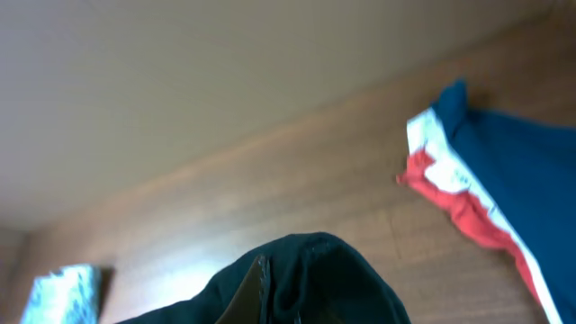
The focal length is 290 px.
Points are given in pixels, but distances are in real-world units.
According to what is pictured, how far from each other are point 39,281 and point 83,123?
1.492ft

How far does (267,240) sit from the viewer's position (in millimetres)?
583

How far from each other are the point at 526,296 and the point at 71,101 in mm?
810

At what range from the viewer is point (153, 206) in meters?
0.767

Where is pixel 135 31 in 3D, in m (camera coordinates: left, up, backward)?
(0.240, 0.207, -0.463)

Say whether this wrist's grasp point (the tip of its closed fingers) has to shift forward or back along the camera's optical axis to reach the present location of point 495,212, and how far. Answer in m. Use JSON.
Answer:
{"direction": "forward", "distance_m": 0.313}

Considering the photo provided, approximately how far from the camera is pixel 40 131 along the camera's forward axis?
1.988ft

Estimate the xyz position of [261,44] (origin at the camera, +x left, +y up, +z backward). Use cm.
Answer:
(4.3, 20.9, -52.2)

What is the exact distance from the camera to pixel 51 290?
2.313 ft

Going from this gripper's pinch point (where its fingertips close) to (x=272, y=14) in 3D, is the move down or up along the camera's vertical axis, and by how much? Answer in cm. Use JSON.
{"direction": "up", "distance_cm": 27.6}

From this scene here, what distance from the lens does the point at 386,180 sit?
54.5 cm

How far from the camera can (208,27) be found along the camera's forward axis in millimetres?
478

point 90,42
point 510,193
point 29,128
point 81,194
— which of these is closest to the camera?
point 510,193

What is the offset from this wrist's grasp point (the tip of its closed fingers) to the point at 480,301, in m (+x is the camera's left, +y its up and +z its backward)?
(-0.273, -0.161, -0.310)

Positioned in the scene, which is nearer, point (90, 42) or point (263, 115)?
point (90, 42)

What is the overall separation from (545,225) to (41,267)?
3.785ft

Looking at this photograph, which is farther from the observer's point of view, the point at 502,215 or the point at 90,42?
the point at 90,42

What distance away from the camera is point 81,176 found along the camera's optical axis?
0.757 m

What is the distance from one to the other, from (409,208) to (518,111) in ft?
0.843

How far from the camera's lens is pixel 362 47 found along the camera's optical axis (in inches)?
22.13

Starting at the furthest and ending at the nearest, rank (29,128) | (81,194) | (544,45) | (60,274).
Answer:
(81,194) > (60,274) > (29,128) > (544,45)

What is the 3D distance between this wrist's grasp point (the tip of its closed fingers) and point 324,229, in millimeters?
469

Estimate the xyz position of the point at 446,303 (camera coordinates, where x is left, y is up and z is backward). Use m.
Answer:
(-0.234, -0.206, -0.418)

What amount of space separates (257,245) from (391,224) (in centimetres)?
26.1

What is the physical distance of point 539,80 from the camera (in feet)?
1.699

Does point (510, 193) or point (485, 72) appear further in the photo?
point (485, 72)

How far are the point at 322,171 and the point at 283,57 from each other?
0.240 metres
